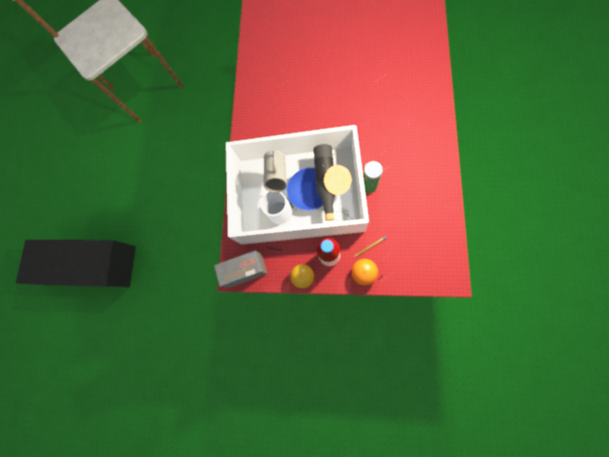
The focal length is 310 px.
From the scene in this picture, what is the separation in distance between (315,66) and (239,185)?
0.525 meters

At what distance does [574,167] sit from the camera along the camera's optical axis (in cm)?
177.4

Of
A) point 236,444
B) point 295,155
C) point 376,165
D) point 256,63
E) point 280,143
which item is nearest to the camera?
point 376,165

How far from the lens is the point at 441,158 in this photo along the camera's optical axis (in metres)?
1.007

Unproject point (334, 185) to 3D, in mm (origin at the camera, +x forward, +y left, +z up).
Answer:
(925, -90, 129)

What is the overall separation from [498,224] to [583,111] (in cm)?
86.9

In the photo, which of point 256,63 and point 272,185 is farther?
point 256,63

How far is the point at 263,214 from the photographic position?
3.382ft

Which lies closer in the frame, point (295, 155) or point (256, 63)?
point (295, 155)

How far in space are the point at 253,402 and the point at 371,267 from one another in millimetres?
1240

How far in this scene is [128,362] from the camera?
1.816 metres

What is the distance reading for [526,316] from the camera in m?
1.630

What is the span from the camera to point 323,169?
3.072 ft

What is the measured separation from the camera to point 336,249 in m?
0.832

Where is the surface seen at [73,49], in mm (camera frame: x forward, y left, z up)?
(1801, 1319, 1025)

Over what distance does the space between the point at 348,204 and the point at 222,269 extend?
437 mm

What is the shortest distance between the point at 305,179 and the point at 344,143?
0.558 feet

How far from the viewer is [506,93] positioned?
1924 mm

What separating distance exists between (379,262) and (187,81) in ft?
6.581

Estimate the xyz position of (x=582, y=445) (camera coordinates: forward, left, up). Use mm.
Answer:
(1477, -1313, -1026)

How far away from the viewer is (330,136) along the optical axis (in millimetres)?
971

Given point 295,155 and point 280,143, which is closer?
point 280,143

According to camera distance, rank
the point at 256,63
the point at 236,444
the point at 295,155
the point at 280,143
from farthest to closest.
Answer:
the point at 236,444
the point at 256,63
the point at 295,155
the point at 280,143
